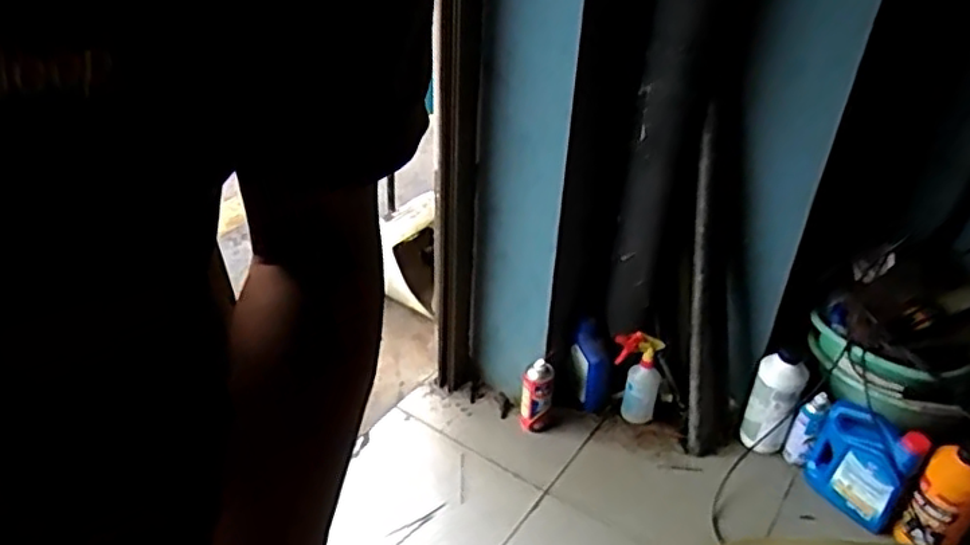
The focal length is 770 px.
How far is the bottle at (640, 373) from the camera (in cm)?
159.6
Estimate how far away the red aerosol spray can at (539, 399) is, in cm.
162.6
